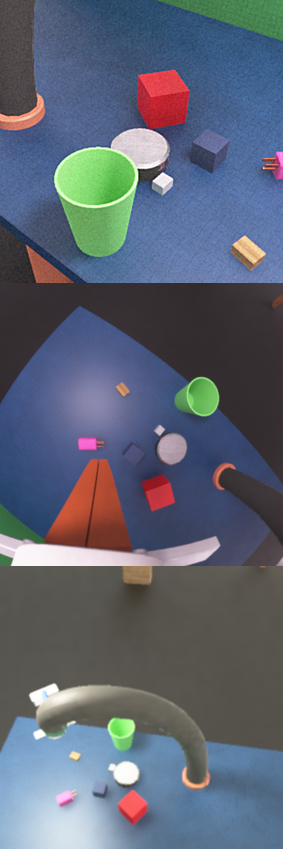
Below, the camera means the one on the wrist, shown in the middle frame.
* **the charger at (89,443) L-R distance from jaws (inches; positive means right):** -1.9
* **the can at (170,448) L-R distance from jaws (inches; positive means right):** 6.1
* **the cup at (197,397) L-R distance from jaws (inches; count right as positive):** 9.5
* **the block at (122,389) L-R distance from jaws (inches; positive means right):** 1.3
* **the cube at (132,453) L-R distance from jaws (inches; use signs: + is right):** 2.2
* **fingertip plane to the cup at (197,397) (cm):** 30.4
